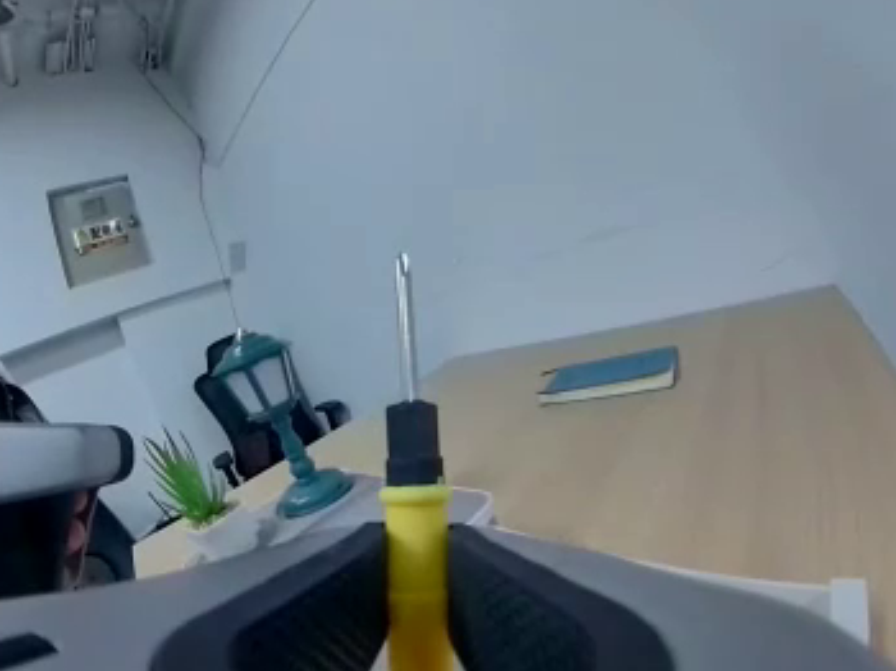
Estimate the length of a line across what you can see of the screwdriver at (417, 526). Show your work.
Actual size ≈ 1.7 cm
Endpoints: (385, 528), (447, 526)
Size in pixels = √((447 − 385)² + (528 − 526)²) = 62 px
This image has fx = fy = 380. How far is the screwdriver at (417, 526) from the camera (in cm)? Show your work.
Depth = focal length × actual size / size in pixels = 380 × 1.7 / 62 = 10.4 cm
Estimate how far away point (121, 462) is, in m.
0.130
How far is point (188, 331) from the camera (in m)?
2.011
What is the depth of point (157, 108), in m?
2.000
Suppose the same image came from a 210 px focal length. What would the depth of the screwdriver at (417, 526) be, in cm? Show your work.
Depth = focal length × actual size / size in pixels = 210 × 1.7 / 62 = 5.8 cm
